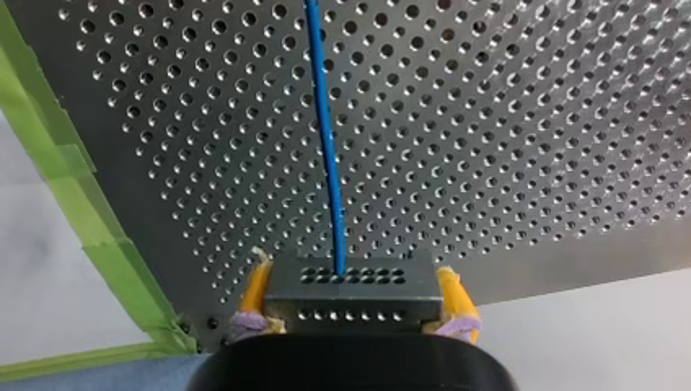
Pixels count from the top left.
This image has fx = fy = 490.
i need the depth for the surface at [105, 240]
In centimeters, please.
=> around 41.0 cm
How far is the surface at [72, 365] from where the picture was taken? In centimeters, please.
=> around 52.1 cm
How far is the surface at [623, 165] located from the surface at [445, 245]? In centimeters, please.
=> around 14.9 cm
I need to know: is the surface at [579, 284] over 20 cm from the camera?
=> yes
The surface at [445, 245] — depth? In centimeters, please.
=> around 42.1 cm
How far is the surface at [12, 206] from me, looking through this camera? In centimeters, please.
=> around 39.2 cm
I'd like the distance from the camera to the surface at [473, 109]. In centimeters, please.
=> around 34.8 cm
